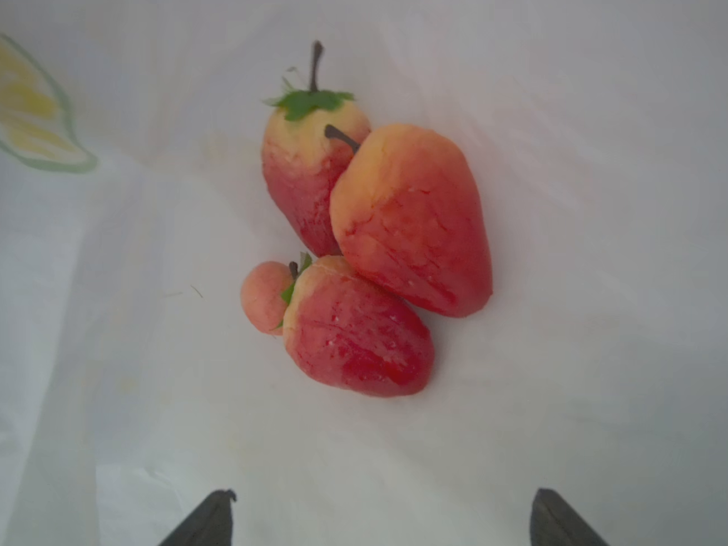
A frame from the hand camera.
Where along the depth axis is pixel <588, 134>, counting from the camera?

14.2 centimetres

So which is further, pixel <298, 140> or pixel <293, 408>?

pixel <293, 408>

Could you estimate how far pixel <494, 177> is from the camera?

16.0 centimetres

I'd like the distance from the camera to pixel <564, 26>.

15.8 centimetres

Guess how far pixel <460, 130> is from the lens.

17.6 centimetres

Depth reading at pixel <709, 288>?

11.2 centimetres

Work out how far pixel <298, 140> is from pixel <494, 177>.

8.7 centimetres

